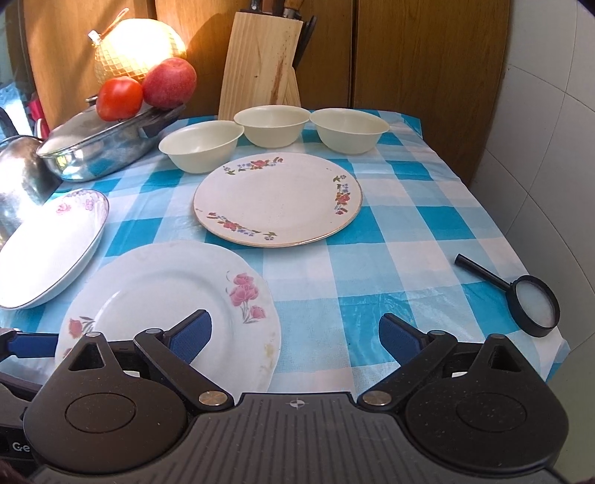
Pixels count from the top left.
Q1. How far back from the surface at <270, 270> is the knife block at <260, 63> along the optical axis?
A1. 15 centimeters

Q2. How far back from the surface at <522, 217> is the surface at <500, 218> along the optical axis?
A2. 8 centimeters

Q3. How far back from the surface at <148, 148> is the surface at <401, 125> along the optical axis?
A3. 10 centimeters

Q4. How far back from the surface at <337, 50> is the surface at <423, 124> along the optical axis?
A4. 11 centimeters

